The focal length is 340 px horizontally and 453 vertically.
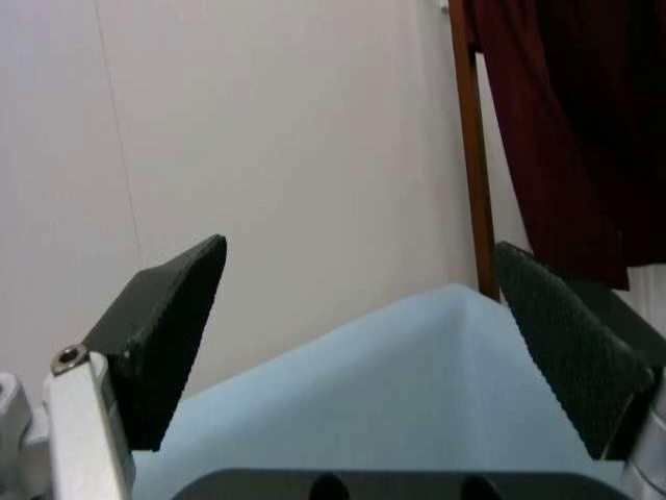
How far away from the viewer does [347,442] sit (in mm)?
569

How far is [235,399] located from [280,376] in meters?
0.075

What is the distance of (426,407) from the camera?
658 millimetres

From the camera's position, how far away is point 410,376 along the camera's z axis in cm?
64.6

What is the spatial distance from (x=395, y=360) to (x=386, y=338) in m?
0.036

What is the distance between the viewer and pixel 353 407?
1.906 feet

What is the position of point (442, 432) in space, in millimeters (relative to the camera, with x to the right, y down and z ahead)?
(226, 269, 672)

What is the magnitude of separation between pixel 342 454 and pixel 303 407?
95mm

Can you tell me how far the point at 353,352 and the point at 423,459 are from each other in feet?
0.693

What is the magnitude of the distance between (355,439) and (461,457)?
0.880ft

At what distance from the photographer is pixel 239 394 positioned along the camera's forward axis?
52.7 centimetres

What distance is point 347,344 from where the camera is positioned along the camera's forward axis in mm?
615

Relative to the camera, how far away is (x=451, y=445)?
68.1 centimetres

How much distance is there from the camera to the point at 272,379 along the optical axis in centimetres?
55.0

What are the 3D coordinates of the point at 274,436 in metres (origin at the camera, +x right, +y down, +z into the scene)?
(-0.085, 0.210, 0.513)

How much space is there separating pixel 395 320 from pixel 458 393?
18.9 cm

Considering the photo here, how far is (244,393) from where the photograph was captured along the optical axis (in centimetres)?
52.8

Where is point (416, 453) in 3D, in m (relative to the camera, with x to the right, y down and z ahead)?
(0.164, 0.283, 0.634)
